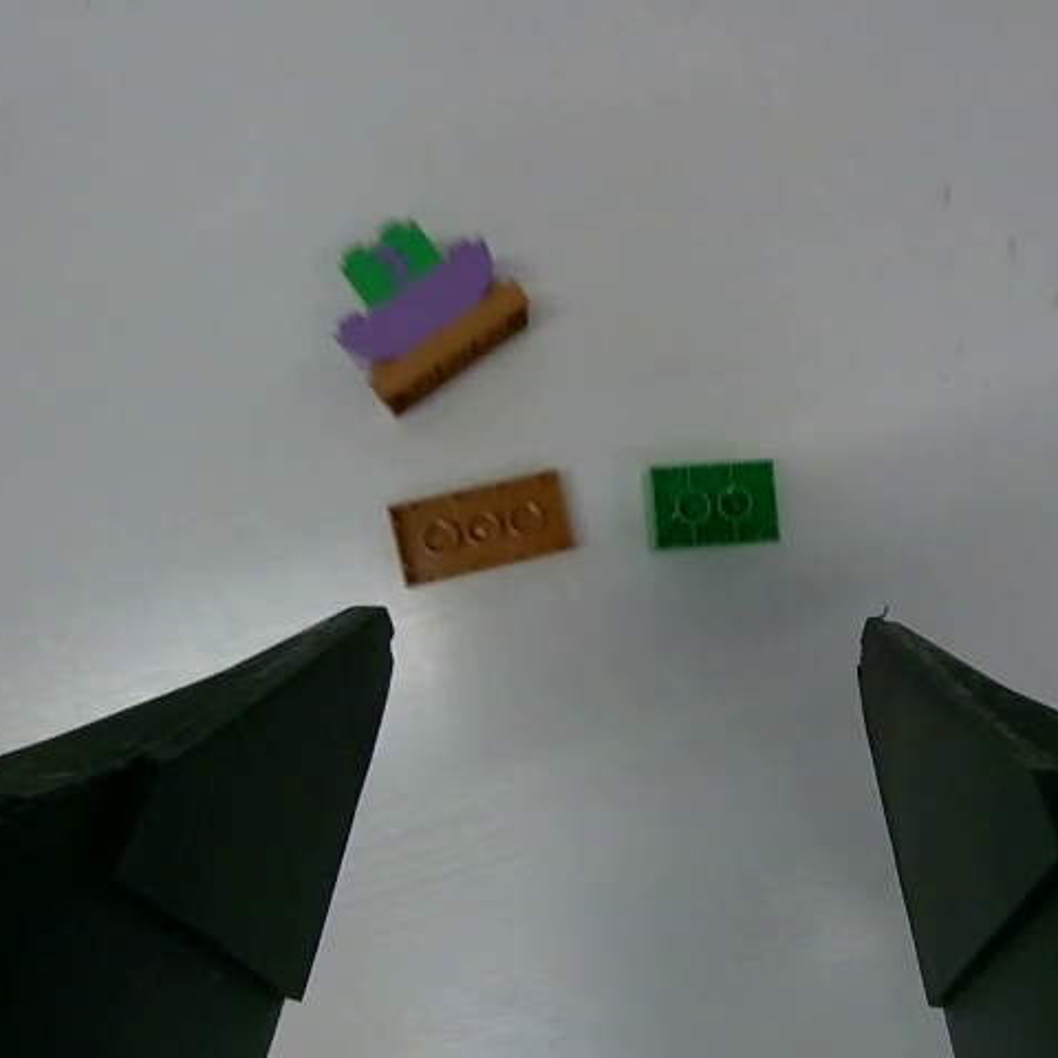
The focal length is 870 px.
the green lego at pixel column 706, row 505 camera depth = 322mm
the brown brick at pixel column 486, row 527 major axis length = 63mm
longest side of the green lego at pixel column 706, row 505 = 47mm
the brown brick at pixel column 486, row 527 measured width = 30mm
